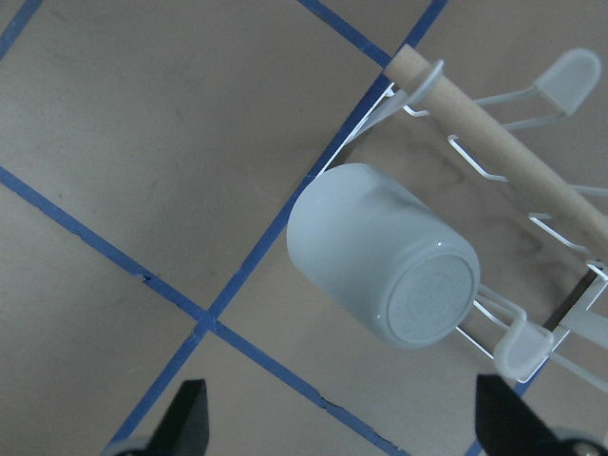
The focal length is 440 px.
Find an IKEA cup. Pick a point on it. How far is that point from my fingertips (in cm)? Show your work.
Where the fingertips would meet: at (339, 390), depth ≈ 16.0 cm
IKEA cup: at (364, 237), depth ≈ 19.3 cm
Forward = object depth - fingertip depth = 19.3 - 16.0 = 3.3 cm
Right of the fingertips ≈ 1.3 cm
Down from the fingertips ≈ -5.4 cm
Straight-line distance = sqrt(forward^2 + right^2 + down^2) = sqrt(3.3^2 + 1.3^2 + (-5.4)^2) = 6.5 cm
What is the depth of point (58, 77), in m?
0.317
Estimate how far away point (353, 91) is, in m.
0.328
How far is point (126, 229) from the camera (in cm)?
32.7
